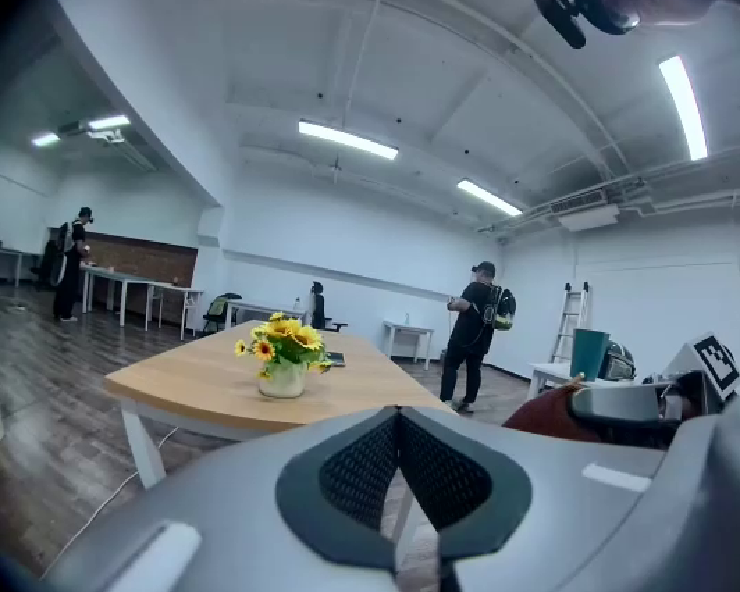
Seen from the camera, the point at x=479, y=135 lies at a depth of 2.18 m.
From the lens, the point at x=561, y=261 is about 2.86 m away.
Between the point at x=465, y=117 and the point at x=537, y=291, the greater distance from the camera belongs to the point at x=537, y=291.
From the point at x=463, y=350 to the point at x=465, y=117 it is 2.80 m.
The point at x=555, y=286 lies at roughly 2.90 m from the camera.
